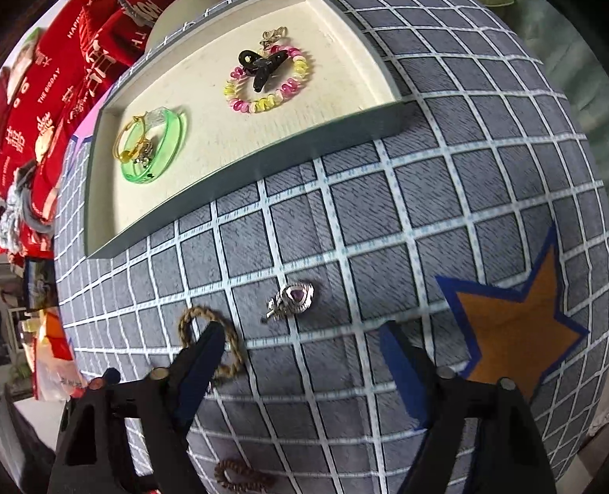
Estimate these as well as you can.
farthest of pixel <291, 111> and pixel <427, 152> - pixel <291, 111>
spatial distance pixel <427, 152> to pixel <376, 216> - 0.05 m
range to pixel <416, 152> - 0.12 m
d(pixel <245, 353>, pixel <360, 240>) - 0.10 m
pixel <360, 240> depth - 0.13 m
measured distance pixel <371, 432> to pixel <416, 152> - 0.18 m
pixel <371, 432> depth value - 0.12 m
